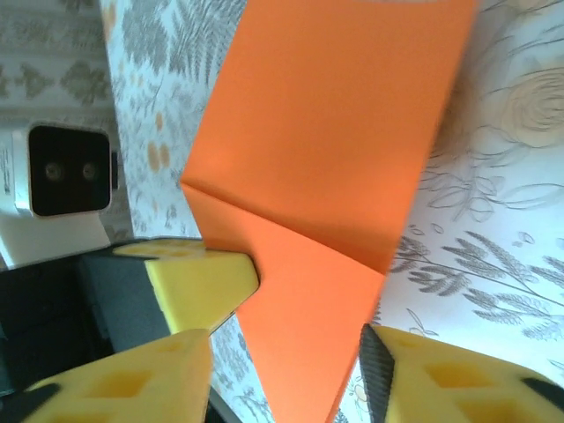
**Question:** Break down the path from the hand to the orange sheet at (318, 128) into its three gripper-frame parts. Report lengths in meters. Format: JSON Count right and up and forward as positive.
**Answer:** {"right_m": 0.011, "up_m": 0.046, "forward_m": 0.056}

